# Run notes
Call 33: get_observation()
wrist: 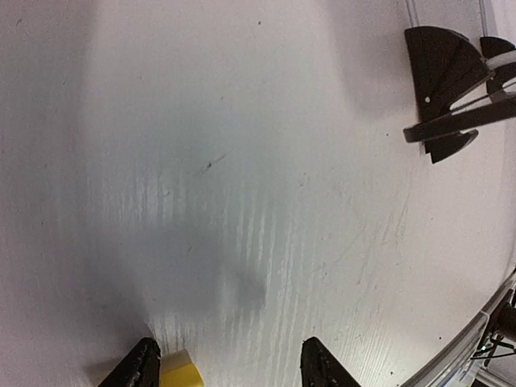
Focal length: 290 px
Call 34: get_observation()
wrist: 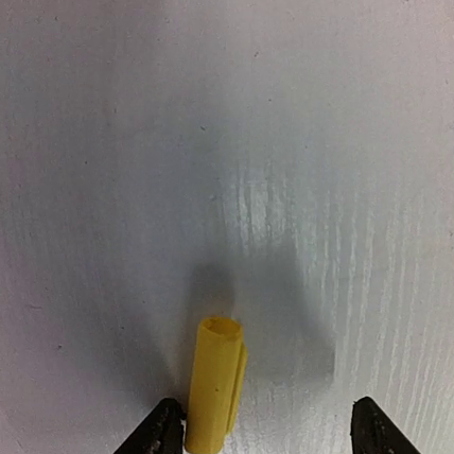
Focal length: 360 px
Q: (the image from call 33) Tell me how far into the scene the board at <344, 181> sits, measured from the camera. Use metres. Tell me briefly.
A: About 0.120 m.
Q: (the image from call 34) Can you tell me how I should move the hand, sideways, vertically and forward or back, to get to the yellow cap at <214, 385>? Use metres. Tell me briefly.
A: Estimate: 0.015 m left, 0.014 m up and 0.002 m back.
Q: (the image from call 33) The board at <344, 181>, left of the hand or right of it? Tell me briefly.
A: Right, judging by the image.
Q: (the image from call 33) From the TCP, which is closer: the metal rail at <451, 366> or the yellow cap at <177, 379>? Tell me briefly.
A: the yellow cap
